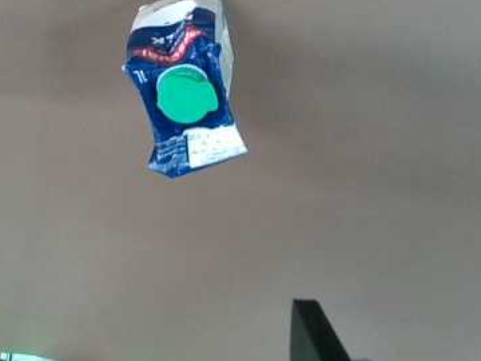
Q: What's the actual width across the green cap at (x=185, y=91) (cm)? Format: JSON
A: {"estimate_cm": 3.4}
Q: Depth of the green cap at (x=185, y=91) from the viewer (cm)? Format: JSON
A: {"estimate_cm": 29.5}
